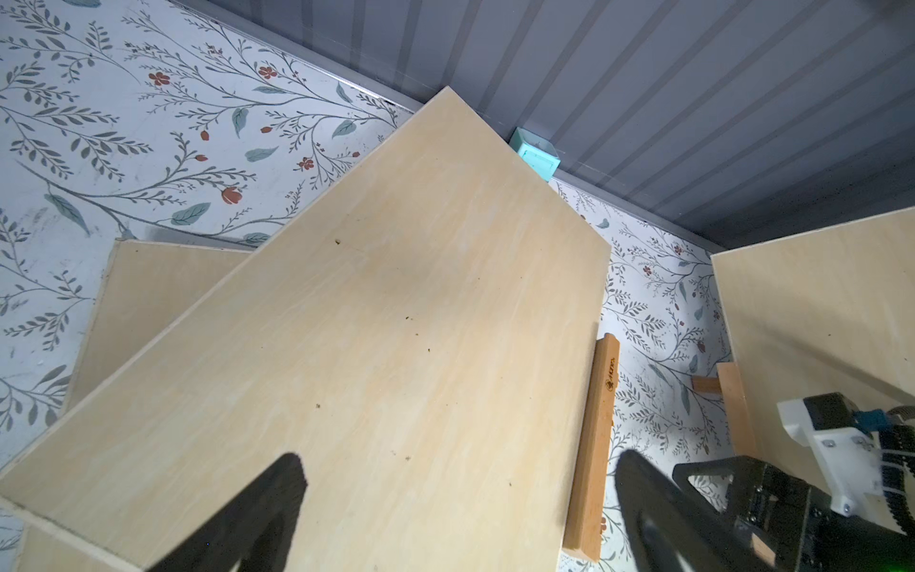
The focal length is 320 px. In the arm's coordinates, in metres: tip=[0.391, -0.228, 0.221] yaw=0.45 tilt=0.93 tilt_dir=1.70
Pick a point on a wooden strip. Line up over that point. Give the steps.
Wooden strip: pixel (586, 505)
Where the gripper would land: (381, 448)
Offset right in the picture ≈ 0.163 m
Offset up in the picture ≈ -0.042 m
Picture right, in the arm's axes = (cos(yaw), sin(yaw)) = (cos(0.45), sin(0.45)) = (0.900, 0.435)
Picture up, in the arm's axes = (-sin(yaw), cos(yaw)) = (-0.435, 0.900)
Move = offset right * picture right + offset up * picture up = 0.163 * (0.900, 0.435) + (-0.042) * (-0.435, 0.900) = (0.165, 0.033) m
New position = tip + move = (0.391, -0.228) + (0.165, 0.033) = (0.556, -0.195) m
Distance to move = sqrt(0.165^2 + 0.033^2) = 0.168 m
Already lined up (within 0.02 m)? 0.168 >= 0.02, so no
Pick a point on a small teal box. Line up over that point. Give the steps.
Small teal box: pixel (535, 149)
Where the gripper would land: (381, 448)
Offset right in the picture ≈ 0.176 m
Offset up in the picture ≈ 0.319 m
Picture right, in the arm's axes = (cos(yaw), sin(yaw)) = (cos(0.45), sin(0.45)) = (0.900, 0.435)
Picture up, in the arm's axes = (-sin(yaw), cos(yaw)) = (-0.435, 0.900)
Move = offset right * picture right + offset up * picture up = 0.176 * (0.900, 0.435) + 0.319 * (-0.435, 0.900) = (0.020, 0.364) m
New position = tip + move = (0.391, -0.228) + (0.020, 0.364) = (0.411, 0.136) m
Distance to move = sqrt(0.020^2 + 0.364^2) = 0.365 m
Already lined up (within 0.02 m)? 0.365 >= 0.02, so no
